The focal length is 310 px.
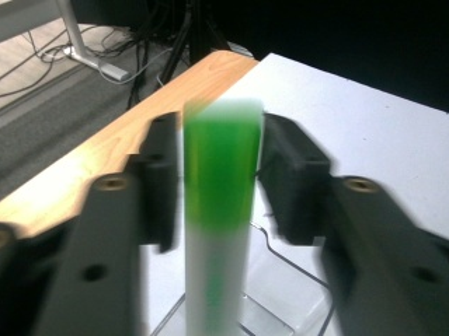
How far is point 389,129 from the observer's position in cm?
38.0

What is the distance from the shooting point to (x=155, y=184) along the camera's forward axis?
0.078 meters

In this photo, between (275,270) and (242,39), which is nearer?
(275,270)

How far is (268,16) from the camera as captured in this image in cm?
104.8

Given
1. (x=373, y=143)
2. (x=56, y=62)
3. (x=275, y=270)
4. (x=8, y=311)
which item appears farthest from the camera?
(x=56, y=62)

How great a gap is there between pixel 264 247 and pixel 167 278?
0.087 metres

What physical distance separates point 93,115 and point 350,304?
1475 mm

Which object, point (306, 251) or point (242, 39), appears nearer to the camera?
point (306, 251)

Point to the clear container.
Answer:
[281, 294]

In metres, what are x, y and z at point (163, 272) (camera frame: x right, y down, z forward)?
(-0.052, 0.088, 0.254)

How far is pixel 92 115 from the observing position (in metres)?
1.367

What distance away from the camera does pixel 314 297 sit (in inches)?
9.59

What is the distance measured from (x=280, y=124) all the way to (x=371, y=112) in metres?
0.344

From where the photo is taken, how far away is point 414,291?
5.1 centimetres

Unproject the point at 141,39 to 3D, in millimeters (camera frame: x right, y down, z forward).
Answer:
(-492, -755, 1750)

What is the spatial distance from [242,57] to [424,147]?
0.989 ft

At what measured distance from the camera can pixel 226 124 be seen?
87 millimetres

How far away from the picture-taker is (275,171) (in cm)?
9.0
